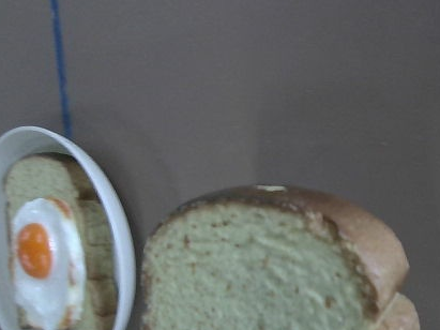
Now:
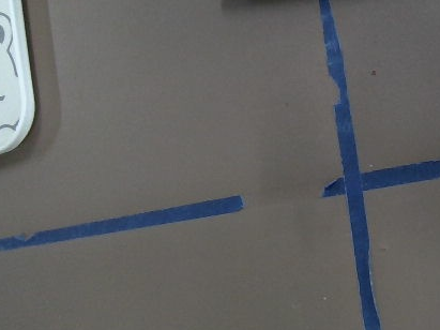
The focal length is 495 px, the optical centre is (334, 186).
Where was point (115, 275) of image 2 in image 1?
out of view
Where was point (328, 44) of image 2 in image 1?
out of view
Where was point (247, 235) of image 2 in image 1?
out of view
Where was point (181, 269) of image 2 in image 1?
out of view
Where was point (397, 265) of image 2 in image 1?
out of view
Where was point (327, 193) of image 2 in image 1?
out of view
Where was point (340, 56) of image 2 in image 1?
out of view
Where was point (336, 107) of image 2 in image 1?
out of view
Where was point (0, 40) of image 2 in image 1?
out of view
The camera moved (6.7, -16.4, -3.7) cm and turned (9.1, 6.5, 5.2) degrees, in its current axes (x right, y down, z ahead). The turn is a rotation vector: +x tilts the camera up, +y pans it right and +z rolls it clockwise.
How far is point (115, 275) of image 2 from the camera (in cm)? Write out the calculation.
In image 1: out of view, so can't triangulate
Estimated depth ≈ 34.0 cm
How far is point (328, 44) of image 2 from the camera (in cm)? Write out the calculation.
In image 1: out of view, so can't triangulate
Estimated depth ≈ 28.1 cm
